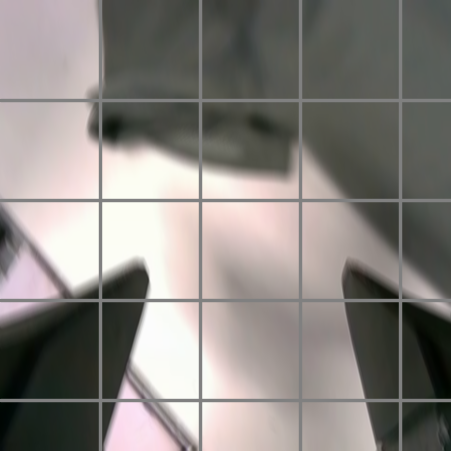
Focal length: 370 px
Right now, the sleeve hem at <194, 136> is 4.2 inches from the gripper tips.
